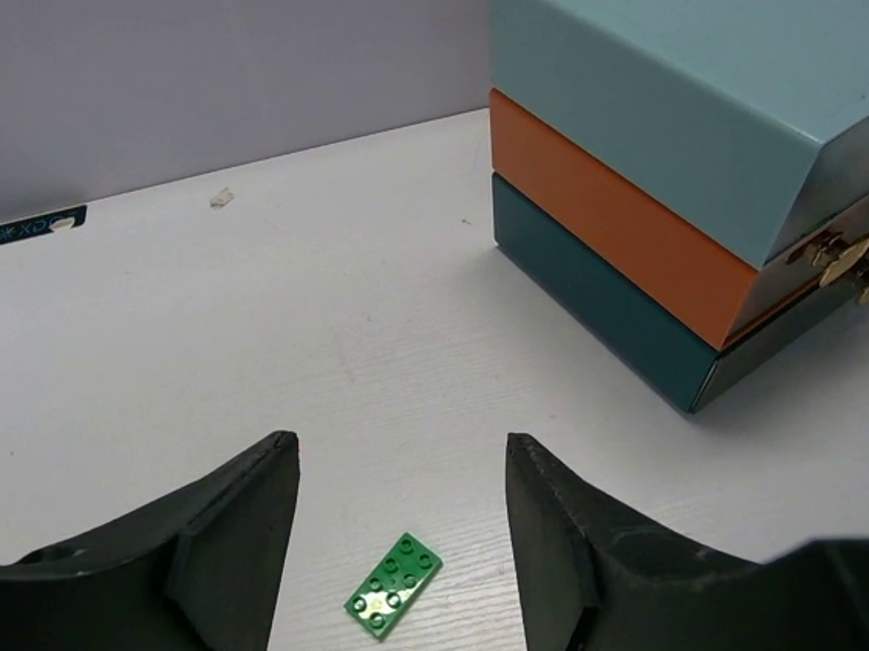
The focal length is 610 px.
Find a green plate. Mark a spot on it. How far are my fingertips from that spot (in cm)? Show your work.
Where the fingertips would meet: at (399, 445), depth ≈ 14.9 cm
Green plate: at (395, 582), depth ≈ 39.8 cm
Forward = object depth − fingertip depth = 39.8 − 14.9 = 24.9 cm
Right of the fingertips ≈ -1.2 cm
Down from the fingertips ≈ 11.8 cm
Distance = √(forward² + right² + down²) = √(24.9² + (-1.2)² + 11.8²) = 27.6 cm
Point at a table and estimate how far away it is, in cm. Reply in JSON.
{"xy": [249, 310], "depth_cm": 55.6}
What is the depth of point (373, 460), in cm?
45.7
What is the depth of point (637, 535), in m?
0.083
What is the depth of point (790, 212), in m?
0.278
